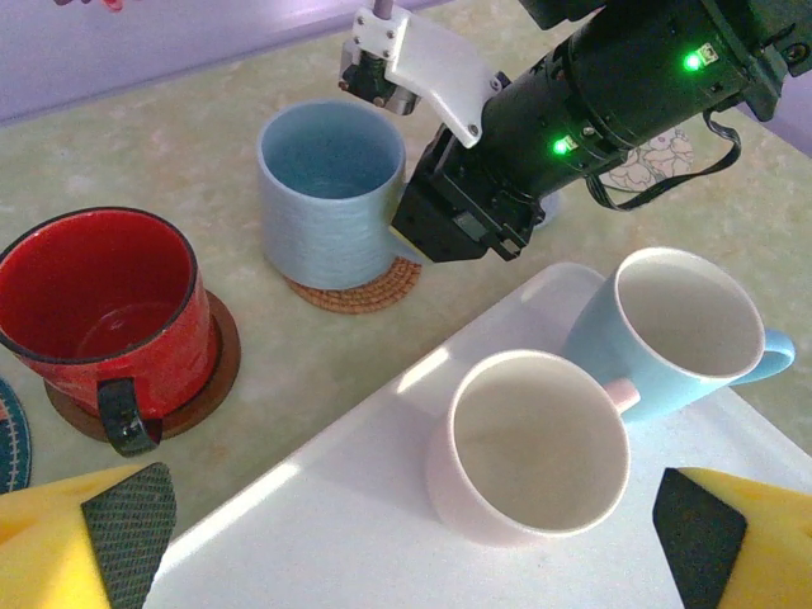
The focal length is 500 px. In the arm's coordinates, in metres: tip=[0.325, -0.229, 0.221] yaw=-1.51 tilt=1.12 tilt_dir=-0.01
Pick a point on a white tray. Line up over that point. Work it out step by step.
White tray: at (336, 529)
Spot straight below the gripper: (354, 577)
Gap right in the image ≈ -0.012 m
Gap up in the image ≈ 0.023 m
Image right, in the arm's axes = (cos(yaw), sin(yaw)) = (cos(-1.51), sin(-1.51)) = (0.061, -0.998)
Image up, in the arm's axes = (-sin(yaw), cos(yaw)) = (0.998, 0.061)
Move = gap right × image right + gap up × image up = -0.012 × (0.061, -0.998) + 0.023 × (0.998, 0.061) = (0.022, 0.013) m
Target = tip + move = (0.325, -0.229) + (0.022, 0.013) = (0.347, -0.216) m
Length of the move = √(0.022² + 0.013²) = 0.026 m
Lined up to begin with (within 0.02 m)? 0.026 ≥ 0.02, so no
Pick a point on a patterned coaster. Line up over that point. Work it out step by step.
Patterned coaster: at (15, 437)
Spot straight below the gripper: (354, 577)
Gap right in the image ≈ -0.192 m
Gap up in the image ≈ 0.061 m
Image right, in the arm's axes = (cos(yaw), sin(yaw)) = (cos(-1.51), sin(-1.51)) = (0.061, -0.998)
Image up, in the arm's axes = (-sin(yaw), cos(yaw)) = (0.998, 0.061)
Move = gap right × image right + gap up × image up = -0.192 × (0.061, -0.998) + 0.061 × (0.998, 0.061) = (0.049, 0.195) m
Target = tip + move = (0.325, -0.229) + (0.049, 0.195) = (0.374, -0.034) m
Length of the move = √(0.049² + 0.195²) = 0.201 m
Lined up to begin with (within 0.02 m)? 0.201 ≥ 0.02, so no
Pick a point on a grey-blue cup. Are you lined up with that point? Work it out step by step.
Grey-blue cup: at (331, 157)
Spot straight below the gripper: (354, 577)
Gap right in the image ≈ -0.039 m
Gap up in the image ≈ 0.250 m
Image right, in the arm's axes = (cos(yaw), sin(yaw)) = (cos(-1.51), sin(-1.51)) = (0.061, -0.998)
Image up, in the arm's axes = (-sin(yaw), cos(yaw)) = (0.998, 0.061)
Move = gap right × image right + gap up × image up = -0.039 × (0.061, -0.998) + 0.250 × (0.998, 0.061) = (0.247, 0.054) m
Target = tip + move = (0.325, -0.229) + (0.247, 0.054) = (0.572, -0.175) m
Length of the move = √(0.247² + 0.054²) = 0.253 m
Lined up (within 0.02 m)? 0.253 ≥ 0.02, so no
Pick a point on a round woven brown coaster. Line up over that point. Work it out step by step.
Round woven brown coaster: at (385, 291)
Spot straight below the gripper: (354, 577)
Gap right in the image ≈ 0.008 m
Gap up in the image ≈ 0.183 m
Image right, in the arm's axes = (cos(yaw), sin(yaw)) = (cos(-1.51), sin(-1.51)) = (0.061, -0.998)
Image up, in the arm's axes = (-sin(yaw), cos(yaw)) = (0.998, 0.061)
Move = gap right × image right + gap up × image up = 0.008 × (0.061, -0.998) + 0.183 × (0.998, 0.061) = (0.183, 0.003) m
Target = tip + move = (0.325, -0.229) + (0.183, 0.003) = (0.508, -0.226) m
Length of the move = √(0.183² + 0.003²) = 0.183 m
Lined up to begin with (within 0.02 m)? 0.183 ≥ 0.02, so no
